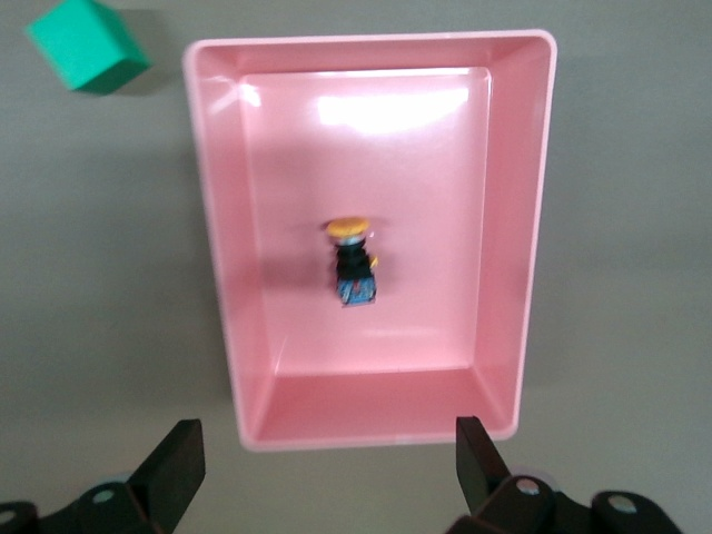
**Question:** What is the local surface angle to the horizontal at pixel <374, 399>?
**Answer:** 86°

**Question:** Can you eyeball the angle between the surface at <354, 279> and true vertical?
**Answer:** 87°

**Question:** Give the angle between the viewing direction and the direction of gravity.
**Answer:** 19°

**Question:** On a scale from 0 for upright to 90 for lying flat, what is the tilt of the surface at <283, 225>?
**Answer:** 89°

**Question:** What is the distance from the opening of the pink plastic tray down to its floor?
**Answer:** 9.2 cm

